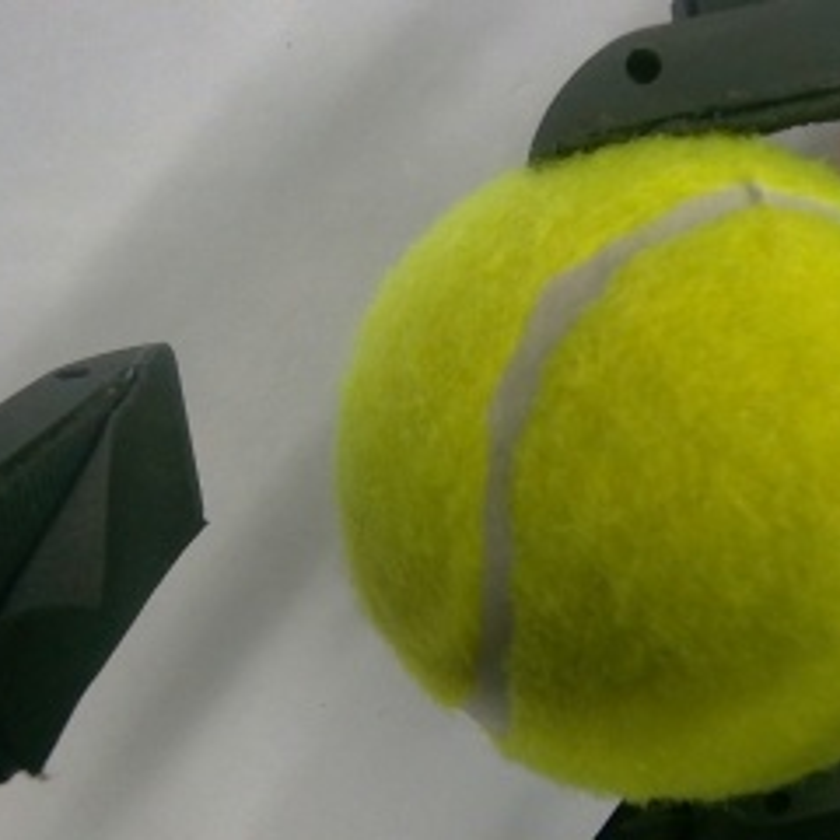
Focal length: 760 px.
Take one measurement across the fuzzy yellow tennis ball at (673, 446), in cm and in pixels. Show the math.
Actual size ≈ 5.3 cm
Edge pixels: (673, 141), (673, 796)
Size in the image = 796 - 141 = 655 px
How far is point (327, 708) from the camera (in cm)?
16.7
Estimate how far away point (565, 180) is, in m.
0.063
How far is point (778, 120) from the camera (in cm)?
7.5
